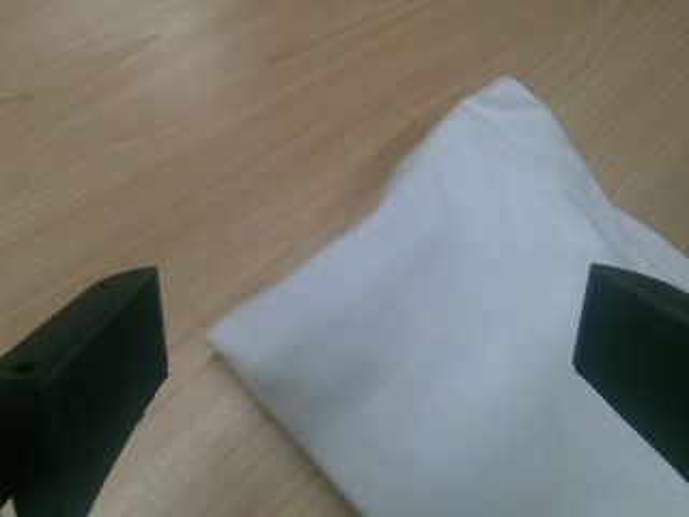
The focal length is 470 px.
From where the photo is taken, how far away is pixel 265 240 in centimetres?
19.2

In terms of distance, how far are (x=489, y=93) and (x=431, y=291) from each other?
0.09m

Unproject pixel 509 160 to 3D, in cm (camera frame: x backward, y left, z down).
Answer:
(-18.1, -6.2, -3.7)

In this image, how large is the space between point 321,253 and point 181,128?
0.351 feet

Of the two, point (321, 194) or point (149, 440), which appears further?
point (321, 194)

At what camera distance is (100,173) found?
197 mm

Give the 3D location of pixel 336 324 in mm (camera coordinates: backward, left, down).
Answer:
(-153, 3, 21)

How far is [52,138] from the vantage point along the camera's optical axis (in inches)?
7.97

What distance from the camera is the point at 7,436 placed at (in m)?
0.06

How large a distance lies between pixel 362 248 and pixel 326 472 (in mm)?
73

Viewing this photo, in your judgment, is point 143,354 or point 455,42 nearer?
point 143,354

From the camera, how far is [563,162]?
7.28 inches

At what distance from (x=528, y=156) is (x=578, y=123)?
9.1cm

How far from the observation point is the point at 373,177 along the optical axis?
215mm

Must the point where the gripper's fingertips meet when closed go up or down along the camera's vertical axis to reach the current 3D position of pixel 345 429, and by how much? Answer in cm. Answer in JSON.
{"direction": "down", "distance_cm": 4.7}

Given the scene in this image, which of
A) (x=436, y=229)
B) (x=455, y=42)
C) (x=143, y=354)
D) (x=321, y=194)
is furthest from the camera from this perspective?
(x=455, y=42)

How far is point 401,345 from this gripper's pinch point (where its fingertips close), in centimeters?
4.8

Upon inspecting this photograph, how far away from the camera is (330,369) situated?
15.1 cm

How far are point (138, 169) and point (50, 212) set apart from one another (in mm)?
40

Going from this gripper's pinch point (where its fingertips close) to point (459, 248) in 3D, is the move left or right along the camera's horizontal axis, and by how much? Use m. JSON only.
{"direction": "right", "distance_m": 0.037}

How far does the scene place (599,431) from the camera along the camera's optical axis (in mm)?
155

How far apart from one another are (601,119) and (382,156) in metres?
0.13

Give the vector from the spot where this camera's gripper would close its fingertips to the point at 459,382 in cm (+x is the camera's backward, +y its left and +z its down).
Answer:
(-3.9, -3.4, 3.3)

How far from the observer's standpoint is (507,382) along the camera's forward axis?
0.512 ft

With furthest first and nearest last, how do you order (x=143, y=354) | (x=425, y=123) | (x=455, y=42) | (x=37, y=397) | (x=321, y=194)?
1. (x=455, y=42)
2. (x=425, y=123)
3. (x=321, y=194)
4. (x=143, y=354)
5. (x=37, y=397)

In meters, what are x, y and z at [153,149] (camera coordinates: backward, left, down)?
(-0.207, 0.086, -0.049)

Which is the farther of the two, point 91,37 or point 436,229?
point 91,37
